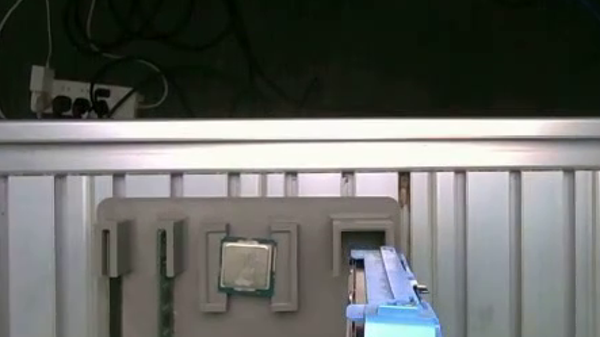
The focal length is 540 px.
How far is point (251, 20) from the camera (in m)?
1.192
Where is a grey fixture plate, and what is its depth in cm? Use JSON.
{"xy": [148, 229], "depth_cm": 35.7}
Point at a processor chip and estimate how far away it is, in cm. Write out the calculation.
Location: (248, 267)
Edges: (245, 293), (248, 238)
Apparent size = sqrt((248 - 245)^2 + (293 - 238)^2) = 55 px
Actual size ≈ 3.7 cm
Distance from the camera = focal length * actual size / apparent size = 540 * 3.7 / 55 = 36.3 cm
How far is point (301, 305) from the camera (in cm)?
36.4
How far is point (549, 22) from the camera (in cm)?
123.2
